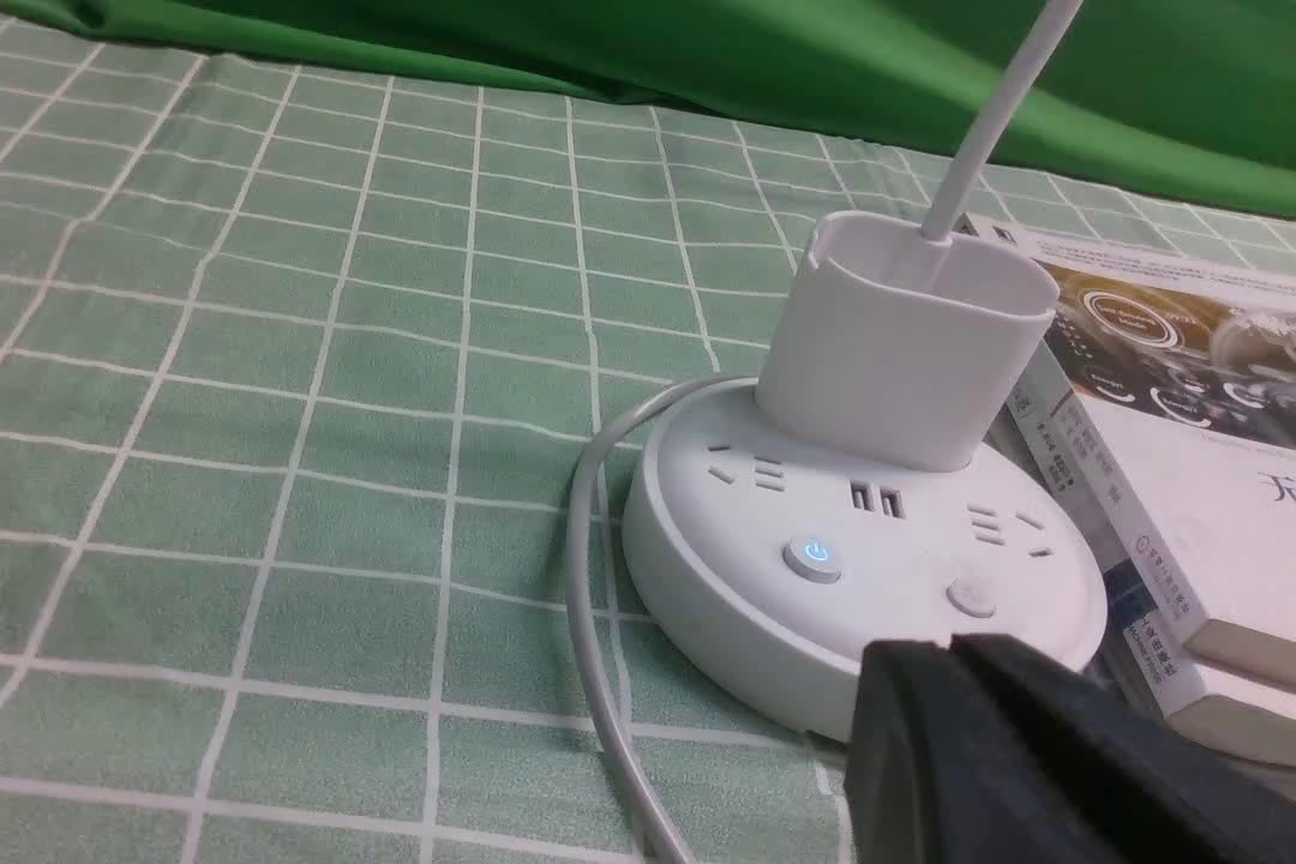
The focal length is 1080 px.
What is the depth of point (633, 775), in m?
0.262
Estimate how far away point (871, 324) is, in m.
0.309
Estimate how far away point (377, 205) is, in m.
0.490
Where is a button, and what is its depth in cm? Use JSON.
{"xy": [813, 559], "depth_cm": 28.6}
